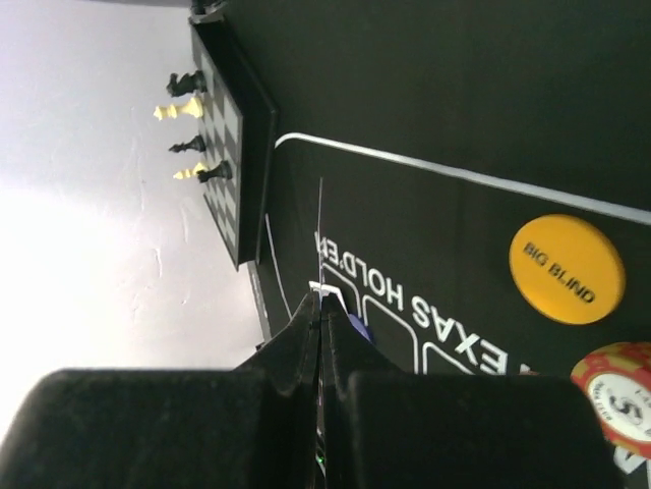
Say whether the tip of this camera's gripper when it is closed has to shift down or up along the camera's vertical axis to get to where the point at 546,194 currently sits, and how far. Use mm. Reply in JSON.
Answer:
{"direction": "up", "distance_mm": 42}

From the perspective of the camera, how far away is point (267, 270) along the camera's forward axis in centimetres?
61.6

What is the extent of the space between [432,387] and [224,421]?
0.056 ft

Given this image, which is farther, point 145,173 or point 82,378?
point 145,173

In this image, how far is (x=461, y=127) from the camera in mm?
196

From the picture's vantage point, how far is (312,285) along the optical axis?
45.7cm

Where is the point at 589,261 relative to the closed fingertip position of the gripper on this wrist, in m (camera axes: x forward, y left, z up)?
(0.006, -0.105, 0.015)

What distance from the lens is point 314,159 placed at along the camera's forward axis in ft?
1.16

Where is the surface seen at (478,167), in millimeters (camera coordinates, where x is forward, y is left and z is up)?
(194, -74, 39)

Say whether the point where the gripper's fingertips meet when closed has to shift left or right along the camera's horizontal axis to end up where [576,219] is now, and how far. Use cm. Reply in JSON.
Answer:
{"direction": "right", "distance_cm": 10.0}

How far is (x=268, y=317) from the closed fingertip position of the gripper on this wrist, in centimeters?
59.1

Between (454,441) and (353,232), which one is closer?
(454,441)

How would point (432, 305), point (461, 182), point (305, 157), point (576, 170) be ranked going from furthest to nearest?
point (305, 157) → point (432, 305) → point (461, 182) → point (576, 170)

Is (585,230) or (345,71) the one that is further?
(345,71)

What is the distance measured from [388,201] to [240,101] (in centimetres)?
20.1

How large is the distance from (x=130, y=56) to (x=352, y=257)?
0.48 m

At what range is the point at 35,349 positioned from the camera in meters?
0.66

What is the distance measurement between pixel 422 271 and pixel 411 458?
0.24 metres

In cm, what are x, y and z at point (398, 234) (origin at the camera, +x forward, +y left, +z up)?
(27.3, -4.9, 0.9)

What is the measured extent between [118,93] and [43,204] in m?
0.20

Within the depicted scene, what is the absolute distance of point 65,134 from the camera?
1.876 feet

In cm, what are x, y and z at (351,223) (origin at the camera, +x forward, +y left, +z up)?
(32.8, -2.1, 2.1)

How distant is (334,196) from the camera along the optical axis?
34.2 centimetres

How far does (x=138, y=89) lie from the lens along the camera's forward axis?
1.947ft

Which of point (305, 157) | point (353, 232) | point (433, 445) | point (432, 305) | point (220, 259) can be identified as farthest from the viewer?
point (220, 259)

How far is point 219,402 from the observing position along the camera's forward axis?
0.105 feet

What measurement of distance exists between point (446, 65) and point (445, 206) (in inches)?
2.85
